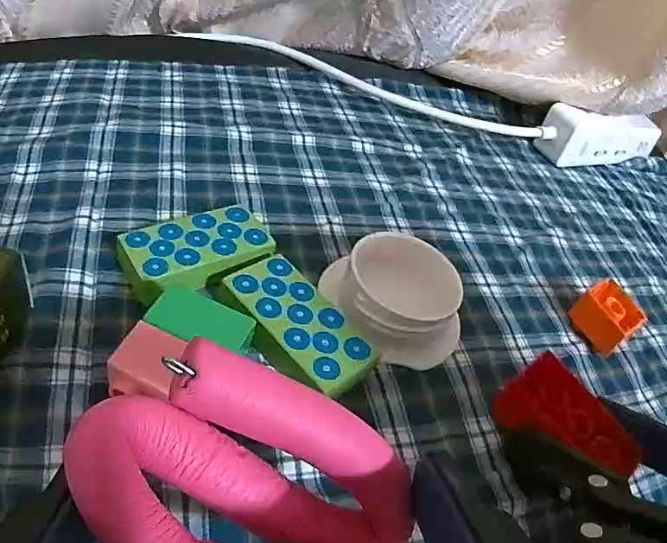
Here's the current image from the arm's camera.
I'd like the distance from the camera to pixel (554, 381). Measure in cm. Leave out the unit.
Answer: 19.7
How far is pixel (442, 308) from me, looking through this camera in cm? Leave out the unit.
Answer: 20.9
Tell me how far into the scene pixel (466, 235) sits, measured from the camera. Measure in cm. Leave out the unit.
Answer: 28.9
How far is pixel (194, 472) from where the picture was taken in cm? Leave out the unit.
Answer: 9.5
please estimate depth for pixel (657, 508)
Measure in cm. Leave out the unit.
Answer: 12.7
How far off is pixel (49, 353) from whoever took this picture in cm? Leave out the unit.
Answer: 16.9
